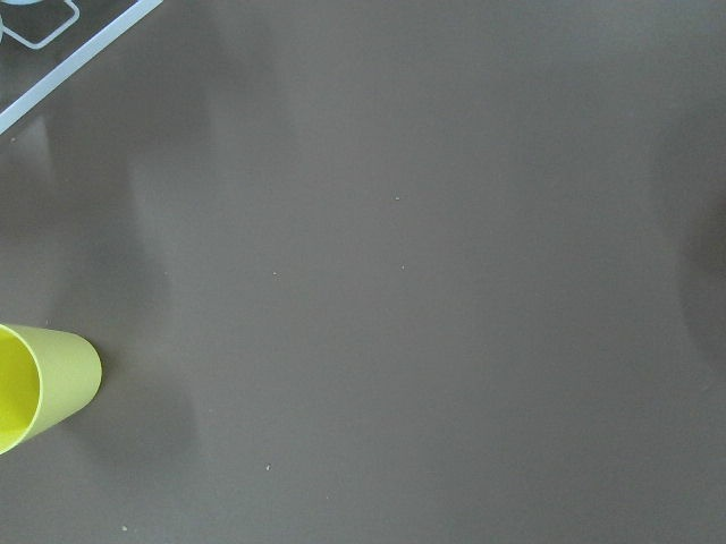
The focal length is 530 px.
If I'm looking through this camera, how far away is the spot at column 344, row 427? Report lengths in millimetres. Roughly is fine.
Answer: 358 mm
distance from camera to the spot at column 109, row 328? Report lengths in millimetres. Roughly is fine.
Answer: 371 mm
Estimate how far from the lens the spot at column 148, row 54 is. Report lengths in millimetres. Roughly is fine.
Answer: 383 mm
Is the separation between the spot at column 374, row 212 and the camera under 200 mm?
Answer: no
